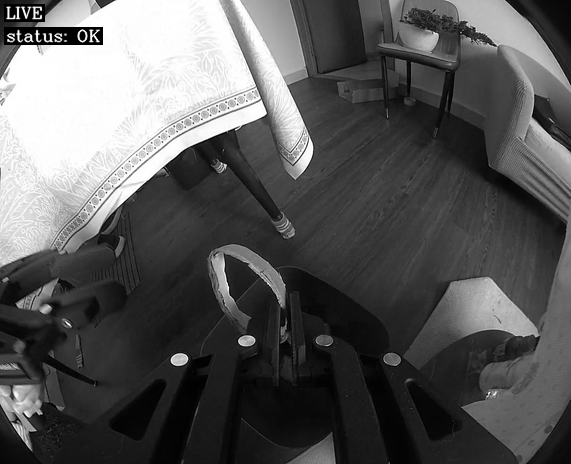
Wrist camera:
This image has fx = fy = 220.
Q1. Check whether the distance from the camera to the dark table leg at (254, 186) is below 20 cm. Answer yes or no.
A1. no

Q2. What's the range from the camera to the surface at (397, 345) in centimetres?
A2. 46.3 cm

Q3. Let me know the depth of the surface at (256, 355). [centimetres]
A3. 7.5 cm

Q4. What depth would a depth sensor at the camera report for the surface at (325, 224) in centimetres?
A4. 71.4 cm

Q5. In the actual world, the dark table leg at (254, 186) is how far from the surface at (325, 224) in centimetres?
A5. 28.8 cm

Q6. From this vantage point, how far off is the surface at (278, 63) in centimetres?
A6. 143.4 cm

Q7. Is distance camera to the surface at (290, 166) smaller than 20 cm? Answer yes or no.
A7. no

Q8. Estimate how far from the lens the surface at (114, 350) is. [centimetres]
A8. 60.8 cm

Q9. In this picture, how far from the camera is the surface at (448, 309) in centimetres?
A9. 45.2 cm

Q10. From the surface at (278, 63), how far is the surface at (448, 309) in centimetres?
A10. 203.8 cm

